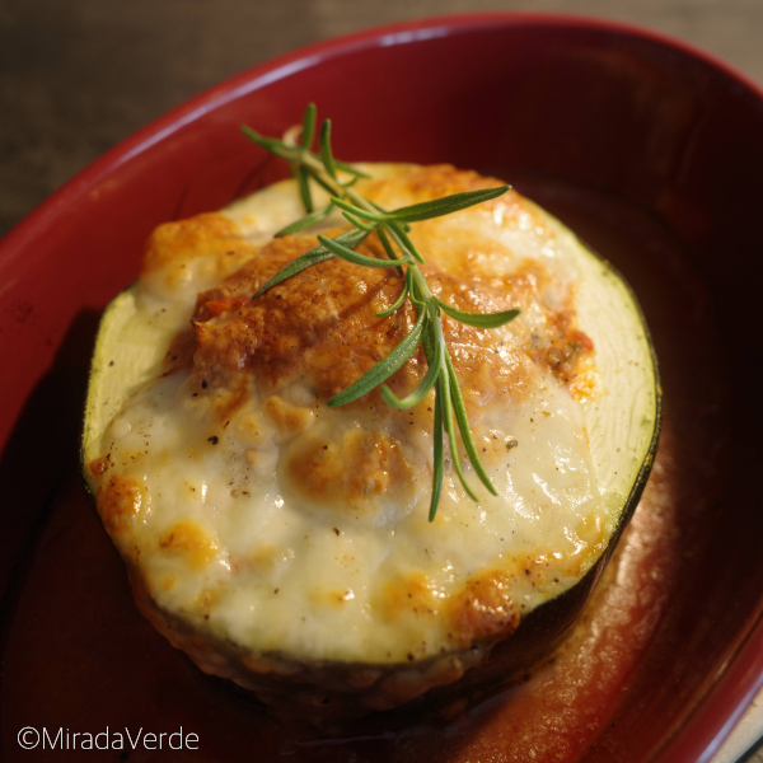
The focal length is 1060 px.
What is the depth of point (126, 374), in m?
0.189
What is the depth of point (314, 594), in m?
0.162
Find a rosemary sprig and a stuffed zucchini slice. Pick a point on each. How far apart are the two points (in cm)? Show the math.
Rosemary sprig: at (411, 284), depth ≈ 17.6 cm
Stuffed zucchini slice: at (352, 481), depth ≈ 16.5 cm
Gap across the image ≈ 3.3 cm
Depth gap = 17.6 − 16.5 = 1.1 cm
Straight-line distance = √(gap across the image² + depth gap²) = √(3.3² + 1.1²) = 3.5 cm
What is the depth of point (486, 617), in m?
0.161
